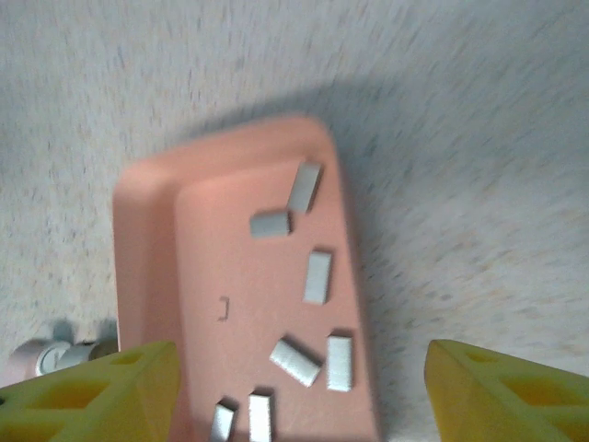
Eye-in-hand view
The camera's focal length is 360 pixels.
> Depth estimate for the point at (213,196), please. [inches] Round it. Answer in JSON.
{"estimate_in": 9}
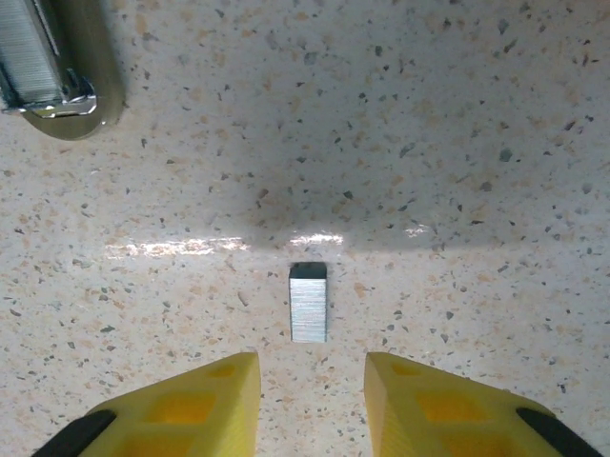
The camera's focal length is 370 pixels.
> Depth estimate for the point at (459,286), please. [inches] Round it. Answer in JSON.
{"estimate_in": 5}
